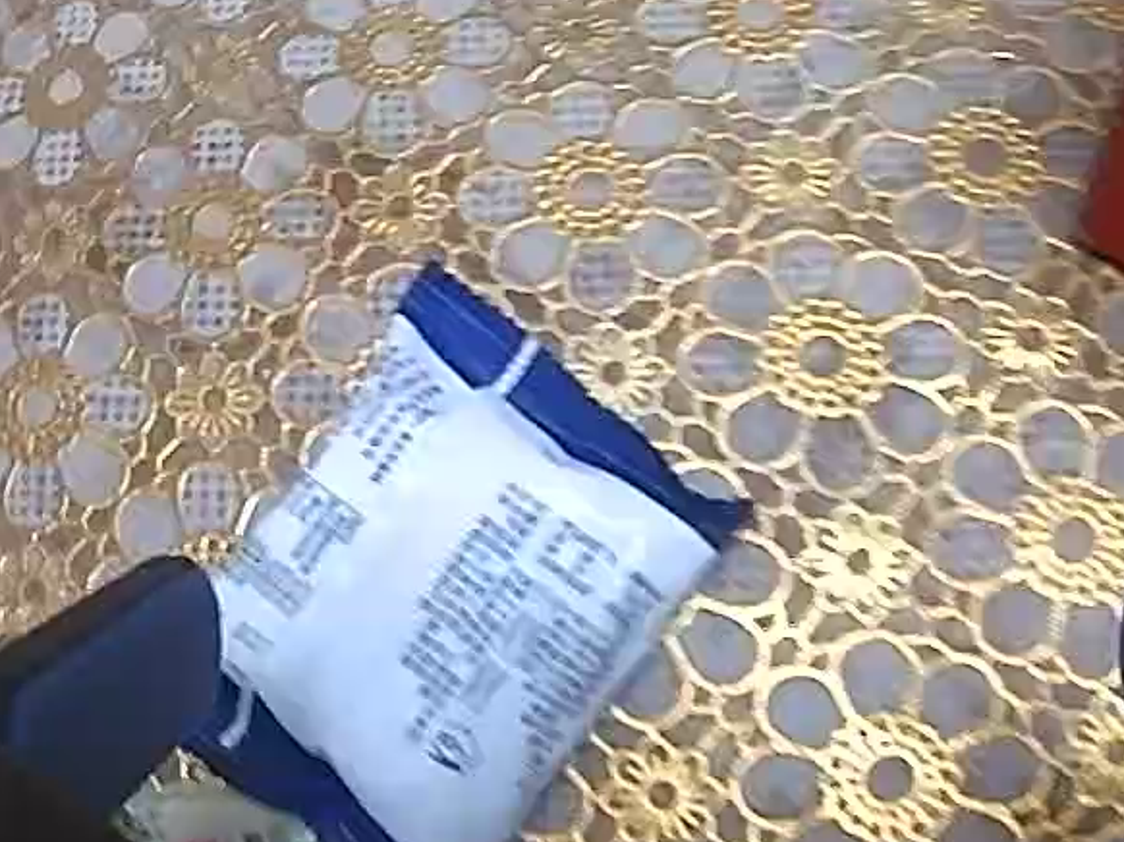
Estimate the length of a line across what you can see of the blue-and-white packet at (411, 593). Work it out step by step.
Physical size ≈ 5.6 cm
Opposite edges: (274, 496), (593, 721)
Size in the image = √((593 - 274)² + (721 - 496)²) = 390 px
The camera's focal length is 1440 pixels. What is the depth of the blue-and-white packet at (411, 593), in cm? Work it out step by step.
Depth = focal length · physical size / size in the image = 1440 · 5.6 / 390 = 20.7 cm
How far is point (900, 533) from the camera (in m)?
0.21
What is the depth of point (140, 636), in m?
0.11
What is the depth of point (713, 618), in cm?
20.8
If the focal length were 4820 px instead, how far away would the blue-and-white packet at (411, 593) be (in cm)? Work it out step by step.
Depth = focal length · physical size / size in the image = 4820 · 5.6 / 390 = 69.2 cm
